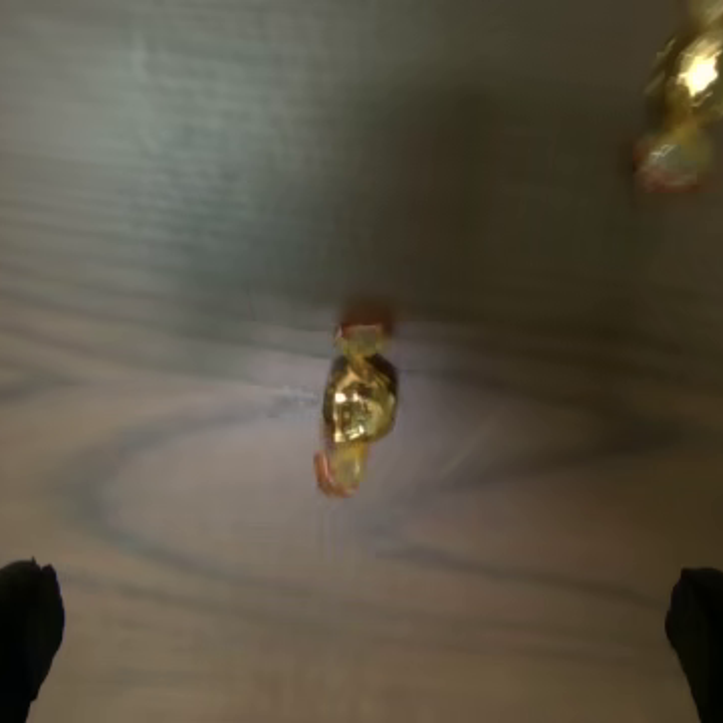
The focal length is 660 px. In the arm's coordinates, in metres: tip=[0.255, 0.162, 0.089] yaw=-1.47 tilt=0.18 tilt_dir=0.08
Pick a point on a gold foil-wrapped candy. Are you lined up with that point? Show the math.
Gold foil-wrapped candy: at (358, 402)
Where the gripper would land: (376, 373)
Offset right in the image ≈ -0.005 m
Offset up in the image ≈ -0.008 m
Image right, in the arm's axes = (cos(yaw), sin(yaw)) = (cos(-1.47), sin(-1.47)) = (0.101, -0.995)
Image up, in the arm's axes = (-sin(yaw), cos(yaw)) = (0.995, 0.101)
Move = offset right · image right + offset up · image up = -0.005 · (0.101, -0.995) + (-0.008) · (0.995, 0.101) = (-0.008, 0.004) m
Goal = tip + move = (0.255, 0.162) + (-0.008, 0.004) = (0.247, 0.166) m
Distance to move = √((-0.008)² + 0.004²) = 0.009 m
Lined up (within 0.02 m)? 0.009 < 0.02, so yes
